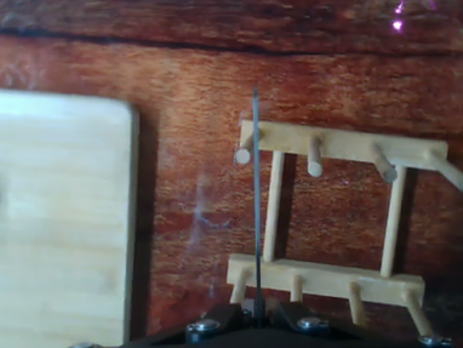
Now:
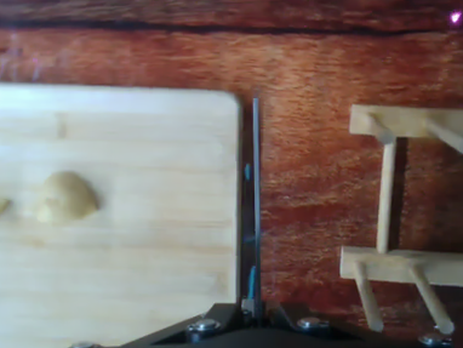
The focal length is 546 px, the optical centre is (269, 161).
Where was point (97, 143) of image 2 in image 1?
out of view
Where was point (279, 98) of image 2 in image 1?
[175, 110]
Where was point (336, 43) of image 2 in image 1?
[230, 59]
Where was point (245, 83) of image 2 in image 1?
[143, 93]
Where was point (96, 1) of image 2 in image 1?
[0, 7]
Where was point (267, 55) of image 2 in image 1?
[164, 67]
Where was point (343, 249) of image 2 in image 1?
[232, 256]
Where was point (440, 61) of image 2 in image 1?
[328, 82]
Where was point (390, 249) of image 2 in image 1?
[277, 258]
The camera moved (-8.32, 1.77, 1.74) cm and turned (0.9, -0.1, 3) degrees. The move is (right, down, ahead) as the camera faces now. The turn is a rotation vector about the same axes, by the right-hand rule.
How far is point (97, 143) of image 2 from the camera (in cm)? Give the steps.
Same point in image 1: out of view, so can't triangulate
Depth: about 40.7 cm
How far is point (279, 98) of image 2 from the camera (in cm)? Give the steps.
Same point in image 1: (175, 110)
Lens distortion: small
Without the rotation = (175, 110) rotated by (-0.9, 0.1, -3) degrees = (174, 124)
Shift in x = 174 - 279 = -105 px
Pixels from centre = 174 - 269 = -95 px
Depth = (focal length * move right - pixels from centre * move ahead) / shift = (546 * (-8.32) - (-95) * 1.74) / (-105) = (-4542.72 - (-165.3)) / (-105) = -4377.42 / (-105) = 41.7 cm
